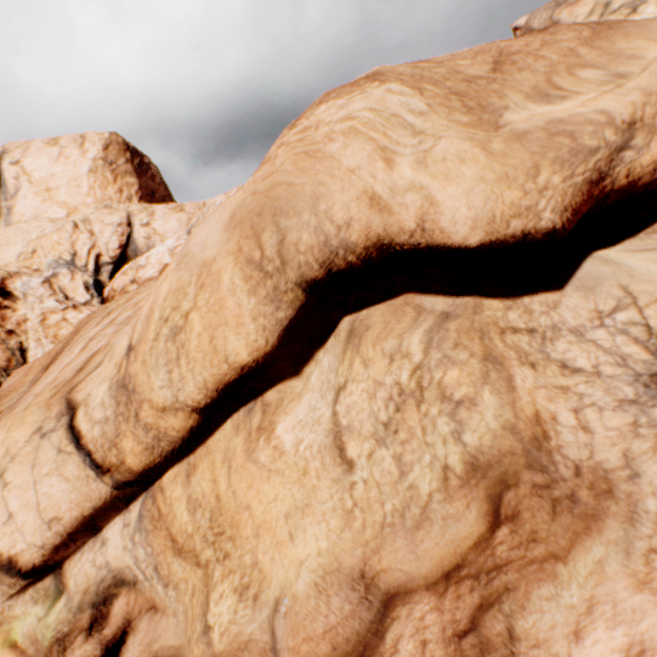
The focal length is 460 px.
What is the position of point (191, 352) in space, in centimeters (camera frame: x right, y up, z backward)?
(-191, -37, -639)

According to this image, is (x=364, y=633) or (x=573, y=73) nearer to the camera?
(x=364, y=633)

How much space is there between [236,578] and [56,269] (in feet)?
135

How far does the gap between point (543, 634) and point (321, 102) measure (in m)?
7.84

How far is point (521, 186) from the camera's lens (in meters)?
5.98

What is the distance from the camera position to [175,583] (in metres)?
6.72

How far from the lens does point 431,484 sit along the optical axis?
19.3ft

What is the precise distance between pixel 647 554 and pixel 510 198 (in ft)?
14.1

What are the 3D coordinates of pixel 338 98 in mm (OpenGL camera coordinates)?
(161, 3441, -7374)

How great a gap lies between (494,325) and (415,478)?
2.45 m

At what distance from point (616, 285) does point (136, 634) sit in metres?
9.14

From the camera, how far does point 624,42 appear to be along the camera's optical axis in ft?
24.2

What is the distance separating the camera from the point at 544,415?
18.8 feet

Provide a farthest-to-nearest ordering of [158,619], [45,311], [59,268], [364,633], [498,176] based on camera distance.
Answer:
[59,268], [45,311], [158,619], [498,176], [364,633]

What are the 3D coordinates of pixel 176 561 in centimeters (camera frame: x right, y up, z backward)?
(-227, -351, -655)

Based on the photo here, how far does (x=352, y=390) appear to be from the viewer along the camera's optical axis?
6.25 meters

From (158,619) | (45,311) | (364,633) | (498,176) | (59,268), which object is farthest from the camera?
(59,268)

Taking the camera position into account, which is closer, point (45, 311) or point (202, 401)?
point (202, 401)

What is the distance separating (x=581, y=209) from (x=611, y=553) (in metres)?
4.22

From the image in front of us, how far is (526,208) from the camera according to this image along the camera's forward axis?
5.98 metres

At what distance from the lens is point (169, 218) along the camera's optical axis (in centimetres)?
4471

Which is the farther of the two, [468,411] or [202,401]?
[202,401]

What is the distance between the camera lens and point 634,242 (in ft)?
23.3
